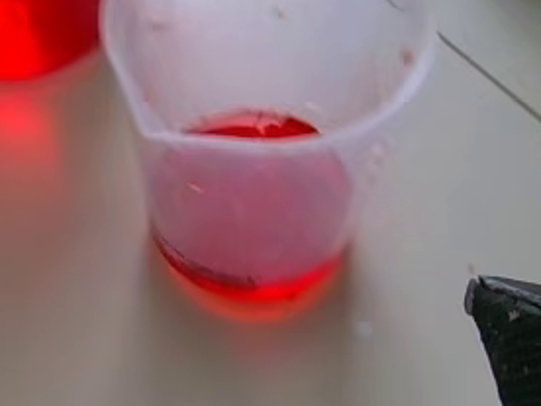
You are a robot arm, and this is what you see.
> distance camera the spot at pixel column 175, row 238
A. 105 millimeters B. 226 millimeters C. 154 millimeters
B. 226 millimeters
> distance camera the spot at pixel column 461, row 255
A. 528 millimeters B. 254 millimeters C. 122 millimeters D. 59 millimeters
B. 254 millimeters
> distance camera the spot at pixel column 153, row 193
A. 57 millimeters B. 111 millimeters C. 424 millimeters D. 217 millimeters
D. 217 millimeters
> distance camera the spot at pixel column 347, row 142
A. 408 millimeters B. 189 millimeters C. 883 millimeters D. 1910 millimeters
B. 189 millimeters
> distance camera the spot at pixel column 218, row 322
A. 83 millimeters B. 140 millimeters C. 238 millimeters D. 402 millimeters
C. 238 millimeters
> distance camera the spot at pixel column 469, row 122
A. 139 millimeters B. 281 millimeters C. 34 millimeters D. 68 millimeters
B. 281 millimeters
